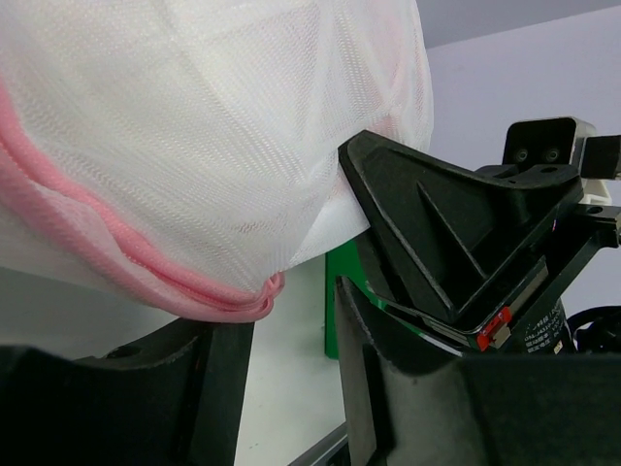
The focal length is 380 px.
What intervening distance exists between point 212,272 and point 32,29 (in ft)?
0.196

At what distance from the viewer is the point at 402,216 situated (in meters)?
0.144

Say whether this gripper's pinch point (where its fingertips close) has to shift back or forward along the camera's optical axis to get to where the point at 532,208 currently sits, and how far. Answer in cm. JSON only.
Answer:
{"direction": "forward", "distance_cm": 2.0}

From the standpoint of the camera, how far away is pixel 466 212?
16.0cm

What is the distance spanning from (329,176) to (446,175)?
5.8cm

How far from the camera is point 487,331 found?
0.474ft

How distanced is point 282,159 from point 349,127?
0.035 meters

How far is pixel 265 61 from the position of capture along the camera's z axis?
0.314ft

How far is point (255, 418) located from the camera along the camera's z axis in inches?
11.41

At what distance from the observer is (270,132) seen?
0.096 m

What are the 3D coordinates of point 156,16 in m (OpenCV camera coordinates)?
(-0.032, -0.045, 0.078)

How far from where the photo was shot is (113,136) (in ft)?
0.250

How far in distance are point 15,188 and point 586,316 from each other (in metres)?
0.255

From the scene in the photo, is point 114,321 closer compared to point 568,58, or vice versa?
point 114,321

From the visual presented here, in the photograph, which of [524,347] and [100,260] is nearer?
[100,260]

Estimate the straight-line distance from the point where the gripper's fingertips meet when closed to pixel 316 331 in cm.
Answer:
24.8

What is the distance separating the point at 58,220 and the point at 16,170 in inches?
0.41

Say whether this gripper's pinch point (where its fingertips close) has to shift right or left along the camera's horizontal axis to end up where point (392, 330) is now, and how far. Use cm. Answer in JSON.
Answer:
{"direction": "right", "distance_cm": 2.6}

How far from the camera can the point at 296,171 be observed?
0.343 feet

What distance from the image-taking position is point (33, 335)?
15.2 centimetres

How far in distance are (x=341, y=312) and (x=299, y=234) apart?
0.027 meters

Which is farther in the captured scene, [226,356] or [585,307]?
[585,307]

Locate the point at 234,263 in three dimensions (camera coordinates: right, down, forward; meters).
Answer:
(-0.019, 0.007, 0.099)

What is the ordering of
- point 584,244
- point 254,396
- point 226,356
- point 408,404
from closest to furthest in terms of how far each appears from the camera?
1. point 408,404
2. point 226,356
3. point 584,244
4. point 254,396

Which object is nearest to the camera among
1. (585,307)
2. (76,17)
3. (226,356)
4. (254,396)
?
(76,17)

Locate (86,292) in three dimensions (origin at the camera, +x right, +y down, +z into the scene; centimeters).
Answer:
(-10.1, 2.6, 17.2)

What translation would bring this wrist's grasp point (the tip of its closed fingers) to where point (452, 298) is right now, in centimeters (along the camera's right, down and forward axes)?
(6.3, 0.7, 0.2)
